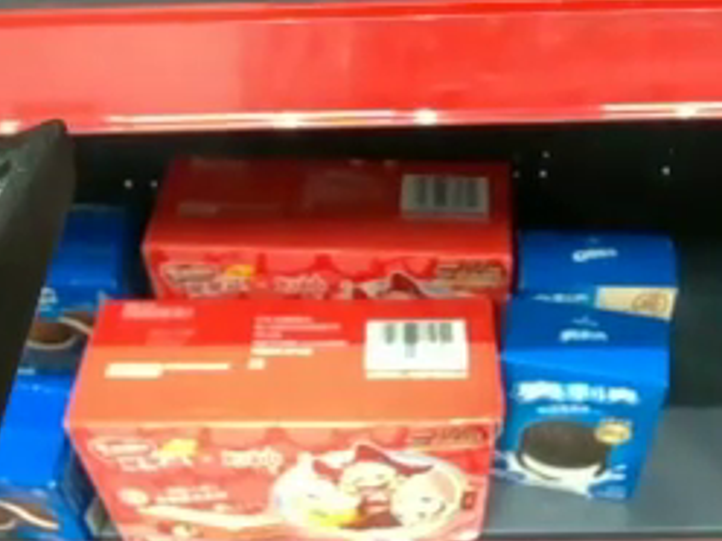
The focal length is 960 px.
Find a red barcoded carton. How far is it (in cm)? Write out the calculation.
Location: (280, 426)
Endpoints: (68, 418), (499, 418)
Apparent size = 499 − 68 = 431 px
Real size ≈ 22.6 cm
Distance from the camera = focal length × real size / apparent size = 960 × 22.6 / 431 = 50.3 cm
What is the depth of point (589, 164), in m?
0.741
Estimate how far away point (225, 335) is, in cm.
53.4
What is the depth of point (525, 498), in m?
0.608
